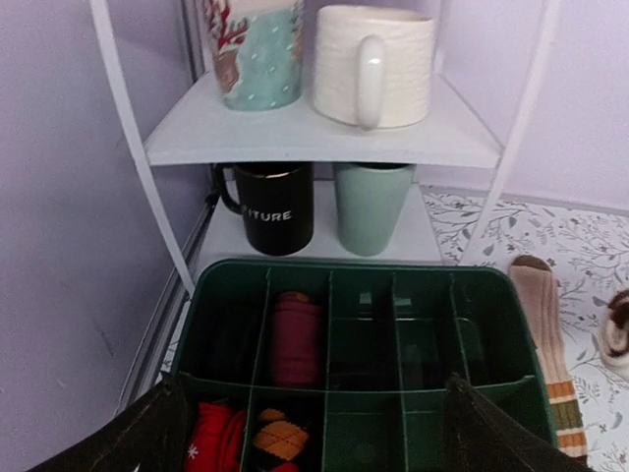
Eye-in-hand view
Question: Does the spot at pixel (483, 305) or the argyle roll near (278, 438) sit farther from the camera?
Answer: the spot at pixel (483, 305)

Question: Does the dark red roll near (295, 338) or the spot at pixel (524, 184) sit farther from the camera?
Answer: the spot at pixel (524, 184)

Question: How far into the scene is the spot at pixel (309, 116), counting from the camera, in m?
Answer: approx. 0.262 meters

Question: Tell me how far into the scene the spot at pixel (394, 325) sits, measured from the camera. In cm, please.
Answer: approx. 28.5 centimeters

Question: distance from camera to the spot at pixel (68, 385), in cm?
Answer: approx. 24.8 centimeters

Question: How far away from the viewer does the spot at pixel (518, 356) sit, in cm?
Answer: approx. 25.4 centimeters

